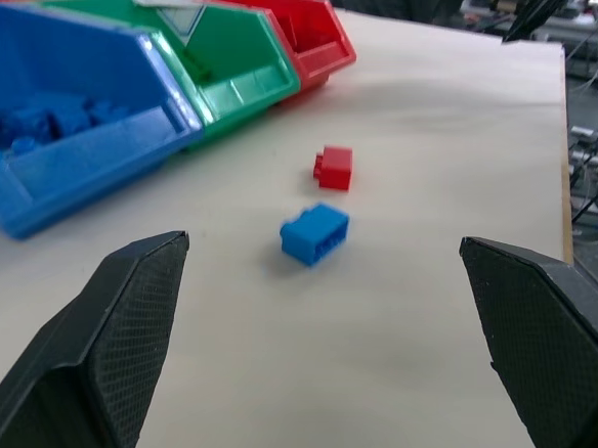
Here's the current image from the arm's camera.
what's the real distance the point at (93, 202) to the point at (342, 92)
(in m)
They're about 0.273 m apart.

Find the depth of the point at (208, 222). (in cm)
Its depth is about 21.7 cm.

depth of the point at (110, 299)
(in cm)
6.4 cm, roughly.

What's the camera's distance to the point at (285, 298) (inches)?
Somewhere near 6.9 in.

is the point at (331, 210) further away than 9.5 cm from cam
yes

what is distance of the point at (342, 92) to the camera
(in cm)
About 41.1 cm from the camera.

